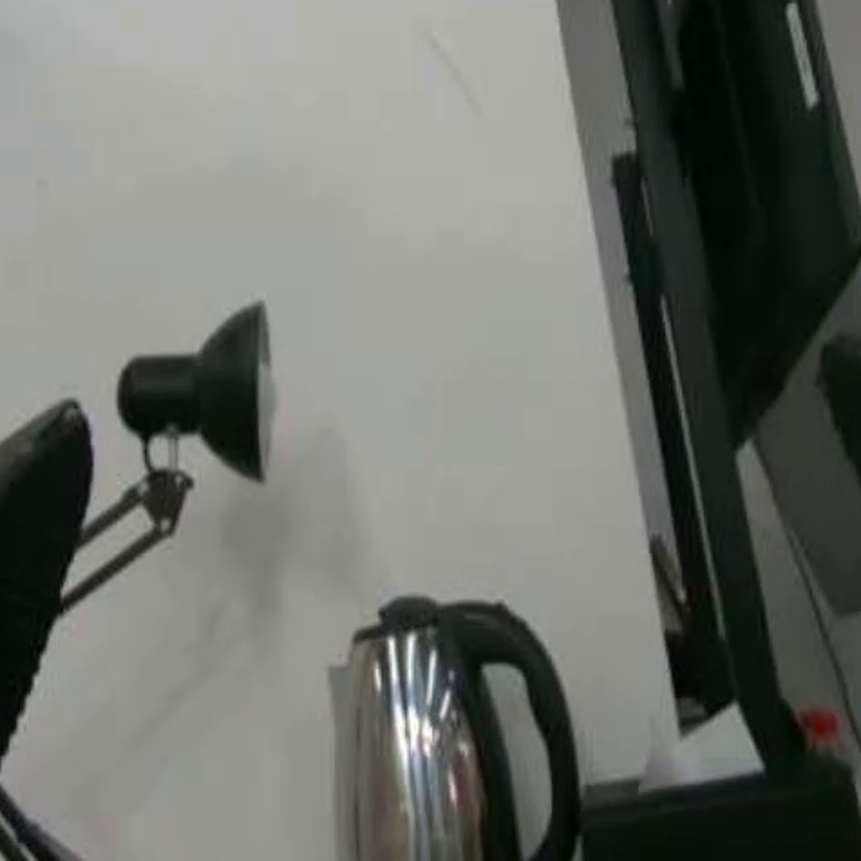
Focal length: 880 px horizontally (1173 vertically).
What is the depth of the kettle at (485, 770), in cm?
74.1
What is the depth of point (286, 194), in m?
0.970
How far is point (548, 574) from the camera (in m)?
0.855
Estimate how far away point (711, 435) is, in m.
0.950
